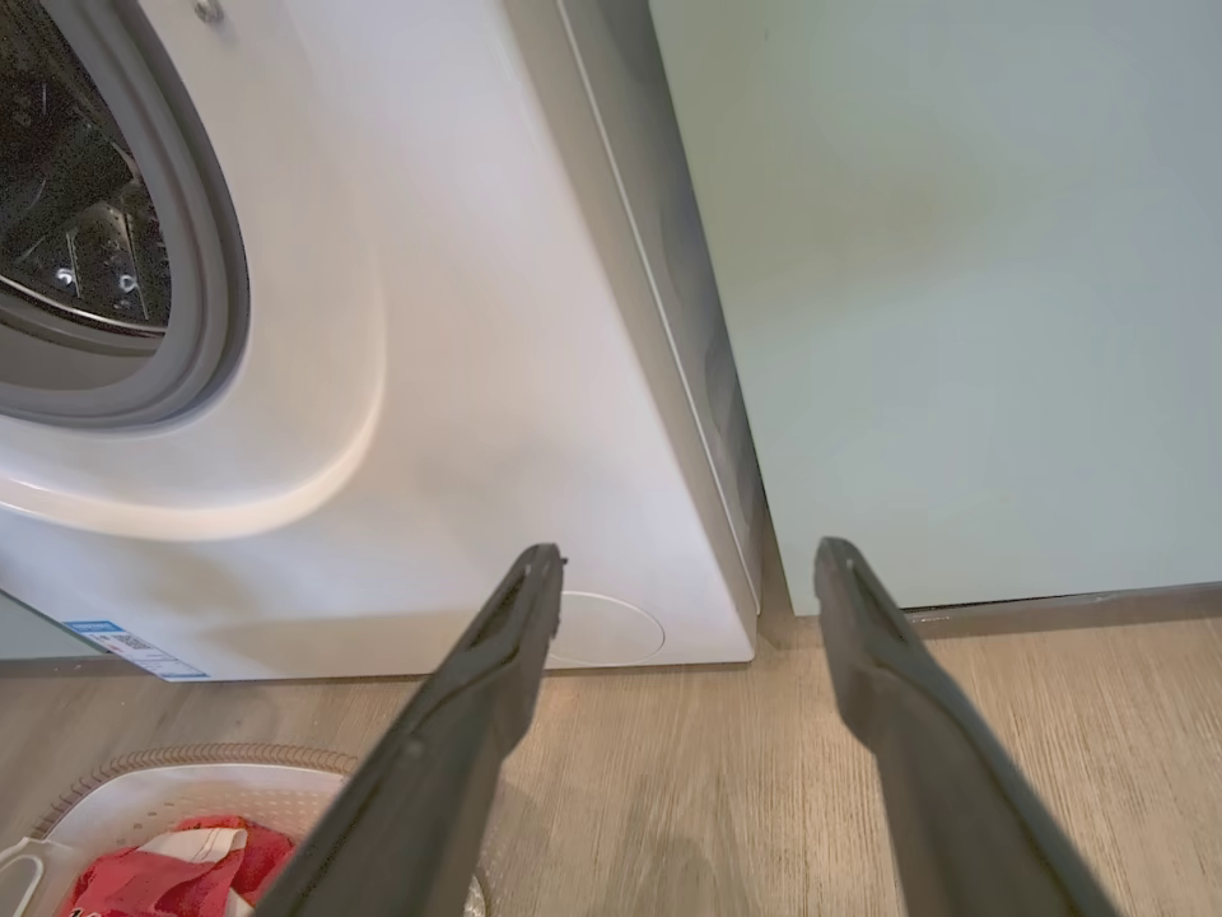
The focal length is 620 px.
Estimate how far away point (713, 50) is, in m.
0.178
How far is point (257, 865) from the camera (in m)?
0.404
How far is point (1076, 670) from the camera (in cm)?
42.8
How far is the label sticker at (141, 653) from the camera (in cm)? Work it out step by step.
Real size: about 10.4 cm
Edge pixels: (82, 621), (187, 678)
Size in pixels = sqrt((187 - 82)^2 + (678 - 621)^2) = 119 px
Depth = focal length * real size / size in pixels = 620 * 10.4 / 119 = 54.2 cm
